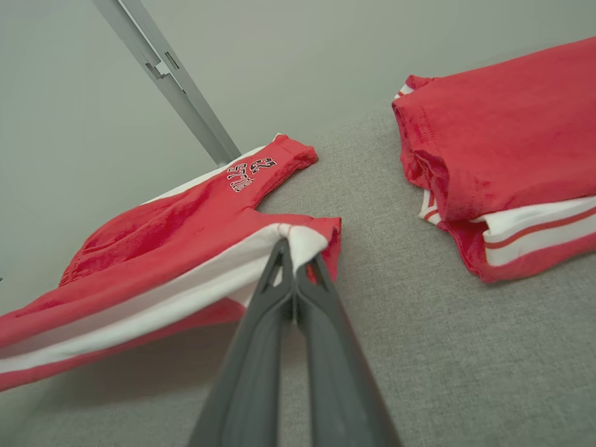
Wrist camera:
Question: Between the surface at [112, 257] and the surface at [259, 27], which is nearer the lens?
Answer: The surface at [112, 257].

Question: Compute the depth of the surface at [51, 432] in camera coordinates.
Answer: 232 mm.

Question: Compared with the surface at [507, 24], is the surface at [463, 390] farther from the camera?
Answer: No.

